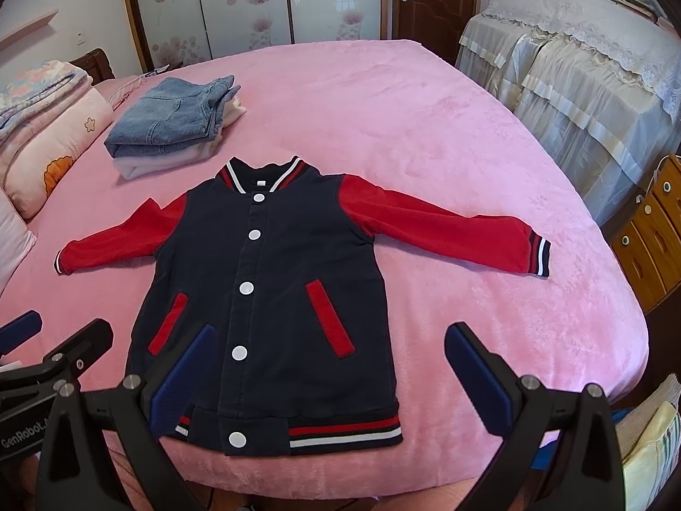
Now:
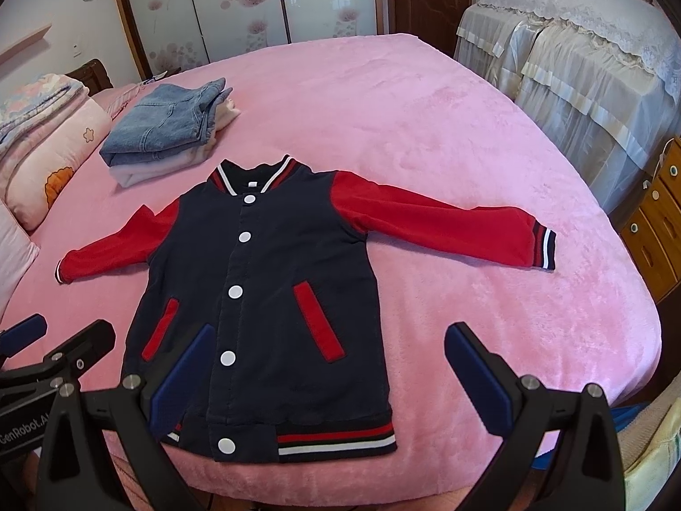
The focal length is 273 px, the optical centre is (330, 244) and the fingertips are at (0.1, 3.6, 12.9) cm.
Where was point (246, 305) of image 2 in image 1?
[257, 302]
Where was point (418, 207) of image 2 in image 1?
[422, 213]
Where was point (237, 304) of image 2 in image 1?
[248, 300]
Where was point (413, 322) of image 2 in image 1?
[417, 322]
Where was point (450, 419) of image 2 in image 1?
[451, 413]
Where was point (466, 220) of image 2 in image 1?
[467, 227]
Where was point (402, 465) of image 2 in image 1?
[406, 457]
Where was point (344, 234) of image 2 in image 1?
[353, 236]
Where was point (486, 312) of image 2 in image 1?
[484, 315]
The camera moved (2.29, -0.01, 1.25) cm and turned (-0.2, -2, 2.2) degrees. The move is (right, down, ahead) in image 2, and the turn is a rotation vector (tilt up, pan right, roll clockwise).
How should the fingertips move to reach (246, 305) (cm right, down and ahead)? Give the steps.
Same point in image 1: (257, 302)
Lens distortion: too large to triangulate
Depth by eye ≈ 28.2 cm
Right of the camera ≈ -9.1 cm
Down from the camera ≈ 6.7 cm
From the fingertips = (right, down, depth) - fingertips = (-9.1, 6.7, 28.2) - (0.1, 3.6, 12.9) = (-9.2, 3.1, 15.3) cm
Is that point where the fingertips would close? no
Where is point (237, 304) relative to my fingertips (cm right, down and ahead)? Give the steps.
Same point in image 1: (248, 300)
Lens distortion: too large to triangulate
Depth by eye ≈ 28.4 cm
Right of the camera ≈ -10.3 cm
Down from the camera ≈ 6.7 cm
From the fingertips = (right, down, depth) - fingertips = (-10.3, 6.7, 28.4) - (0.1, 3.6, 12.9) = (-10.4, 3.1, 15.5) cm
Is that point where the fingertips would close? no
